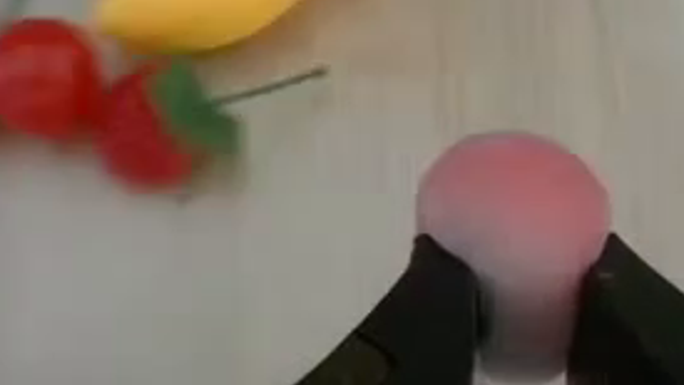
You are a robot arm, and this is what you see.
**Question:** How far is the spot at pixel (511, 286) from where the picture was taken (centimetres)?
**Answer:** 9.1 centimetres.

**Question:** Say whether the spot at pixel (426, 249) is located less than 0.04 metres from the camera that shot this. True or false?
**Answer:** False.

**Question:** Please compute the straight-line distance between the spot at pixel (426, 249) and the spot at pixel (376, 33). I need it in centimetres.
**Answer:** 11.0 centimetres.

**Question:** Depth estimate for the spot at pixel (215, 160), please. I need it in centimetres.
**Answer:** 18.7 centimetres.

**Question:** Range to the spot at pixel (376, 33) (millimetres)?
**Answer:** 197 millimetres.

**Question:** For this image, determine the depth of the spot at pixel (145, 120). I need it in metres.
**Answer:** 0.170 metres.

